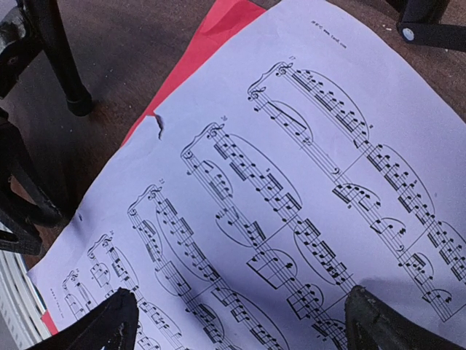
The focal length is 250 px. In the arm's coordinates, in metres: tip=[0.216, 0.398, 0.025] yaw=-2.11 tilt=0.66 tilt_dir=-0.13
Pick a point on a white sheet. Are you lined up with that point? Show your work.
White sheet: pixel (291, 182)
Going straight down, the gripper lands at: (249, 296)
Offset right in the image: about 0.020 m
Offset up in the image: about 0.052 m
Image right, in the arm's axes = (cos(yaw), sin(yaw)) = (cos(-2.11), sin(-2.11)) = (-0.513, -0.858)
Image up, in the arm's axes = (-sin(yaw), cos(yaw)) = (0.858, -0.513)
Move = offset right * image right + offset up * image up = 0.020 * (-0.513, -0.858) + 0.052 * (0.858, -0.513) = (0.034, -0.044) m
New position = tip + move = (0.216, 0.398) + (0.034, -0.044) = (0.250, 0.354) m
Length of the move = sqrt(0.034^2 + (-0.044)^2) = 0.056 m
Lined up (within 0.02 m)? 0.056 >= 0.02, so no
